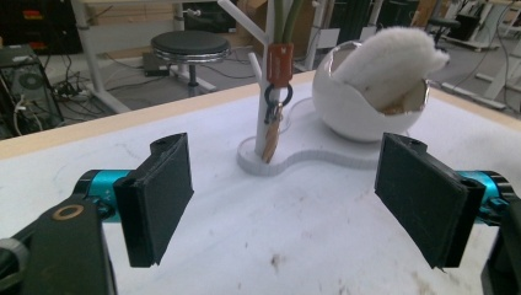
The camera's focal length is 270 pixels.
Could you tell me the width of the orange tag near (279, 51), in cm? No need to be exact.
2 cm
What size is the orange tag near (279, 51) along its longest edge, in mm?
36 mm
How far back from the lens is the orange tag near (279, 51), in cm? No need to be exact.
23 cm
